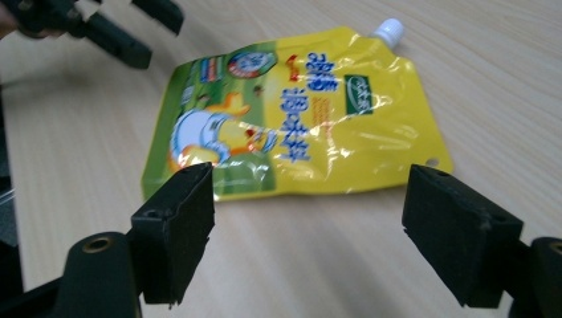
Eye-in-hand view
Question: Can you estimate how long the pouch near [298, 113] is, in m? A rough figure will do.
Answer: 0.21 metres

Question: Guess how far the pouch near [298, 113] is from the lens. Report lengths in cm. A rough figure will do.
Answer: 20 centimetres

